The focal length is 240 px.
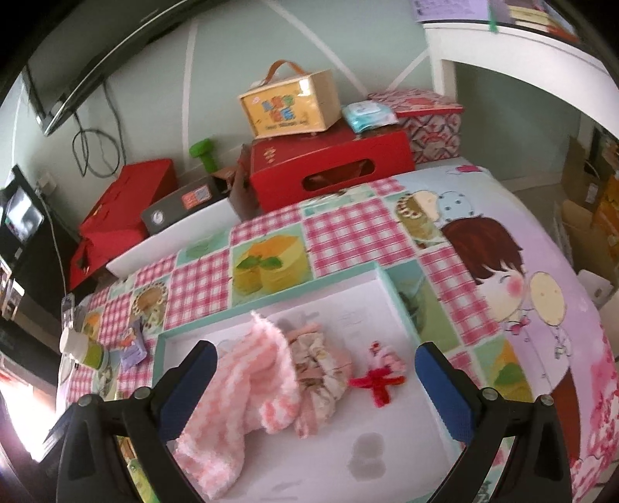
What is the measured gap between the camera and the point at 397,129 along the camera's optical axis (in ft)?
1.316

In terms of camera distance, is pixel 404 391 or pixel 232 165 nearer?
pixel 404 391

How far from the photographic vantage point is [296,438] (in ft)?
0.587

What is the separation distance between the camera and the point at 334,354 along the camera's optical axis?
0.204 m

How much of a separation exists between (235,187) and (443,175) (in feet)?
1.291

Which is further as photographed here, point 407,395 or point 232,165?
point 232,165

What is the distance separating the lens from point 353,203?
1.130 feet

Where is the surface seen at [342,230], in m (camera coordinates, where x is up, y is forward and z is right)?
(0.058, 0.319, 0.039)

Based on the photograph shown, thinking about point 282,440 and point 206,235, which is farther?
point 206,235

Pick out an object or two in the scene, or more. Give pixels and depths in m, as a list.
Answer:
- small red bow (377, 381): 0.176 m
- pink-and-white fuzzy cloth (247, 395): 0.183 m
- white tray (387, 286): 0.232 m

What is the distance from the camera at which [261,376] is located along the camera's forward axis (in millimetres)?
206

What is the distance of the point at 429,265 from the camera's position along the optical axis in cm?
25.2

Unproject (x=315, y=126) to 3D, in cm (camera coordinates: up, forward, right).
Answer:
(31.0, 43.6, 0.3)

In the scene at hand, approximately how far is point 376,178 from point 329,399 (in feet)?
1.349

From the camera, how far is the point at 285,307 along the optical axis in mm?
263

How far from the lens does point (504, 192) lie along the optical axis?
273mm

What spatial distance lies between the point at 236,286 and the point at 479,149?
0.938 meters

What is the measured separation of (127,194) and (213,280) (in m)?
0.409
